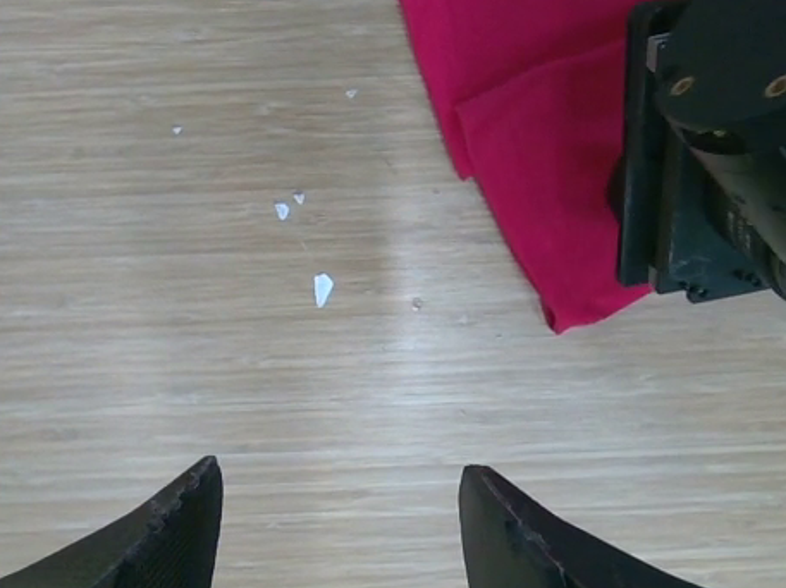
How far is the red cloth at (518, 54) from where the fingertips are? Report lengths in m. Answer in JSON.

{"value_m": 0.24}

